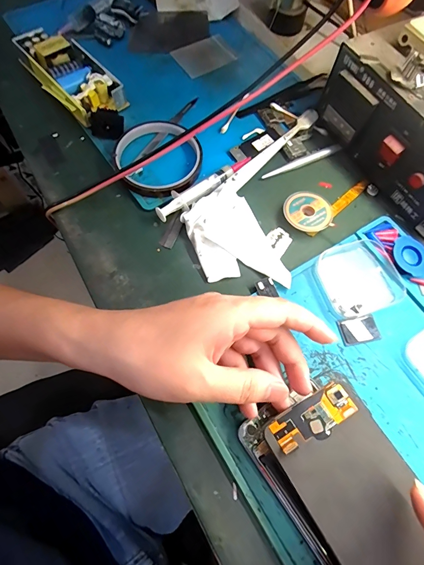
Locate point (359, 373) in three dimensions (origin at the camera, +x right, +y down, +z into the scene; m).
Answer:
(0.117, 0.072, 0.258)

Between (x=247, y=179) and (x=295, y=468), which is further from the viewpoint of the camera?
(x=247, y=179)

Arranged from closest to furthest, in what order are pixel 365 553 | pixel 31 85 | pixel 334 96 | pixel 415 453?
pixel 365 553, pixel 415 453, pixel 334 96, pixel 31 85

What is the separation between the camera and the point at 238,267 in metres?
0.292

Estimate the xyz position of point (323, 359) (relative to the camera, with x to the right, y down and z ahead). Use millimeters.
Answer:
(90, 62, 262)

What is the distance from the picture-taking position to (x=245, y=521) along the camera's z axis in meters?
0.219

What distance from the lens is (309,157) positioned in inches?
13.32

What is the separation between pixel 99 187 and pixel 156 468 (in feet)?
1.097

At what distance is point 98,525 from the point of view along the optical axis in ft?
1.216

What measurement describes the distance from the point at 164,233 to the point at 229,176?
8.6cm

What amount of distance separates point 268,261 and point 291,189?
8.7 centimetres

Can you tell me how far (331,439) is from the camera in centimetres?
21.5

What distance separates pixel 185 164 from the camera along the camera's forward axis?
332 mm

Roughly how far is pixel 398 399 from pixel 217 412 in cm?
14.1

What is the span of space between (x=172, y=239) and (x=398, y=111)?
0.719 feet

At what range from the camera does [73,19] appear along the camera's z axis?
0.384m

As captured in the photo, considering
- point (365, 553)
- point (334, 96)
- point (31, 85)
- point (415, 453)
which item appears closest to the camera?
point (365, 553)

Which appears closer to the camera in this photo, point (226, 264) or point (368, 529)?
point (368, 529)

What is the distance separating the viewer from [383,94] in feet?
0.902

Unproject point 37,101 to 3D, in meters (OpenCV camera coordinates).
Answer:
(-0.189, -0.196, 0.352)

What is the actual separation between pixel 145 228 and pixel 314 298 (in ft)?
0.545

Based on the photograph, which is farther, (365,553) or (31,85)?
(31,85)

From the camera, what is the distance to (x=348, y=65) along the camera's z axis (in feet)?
0.951
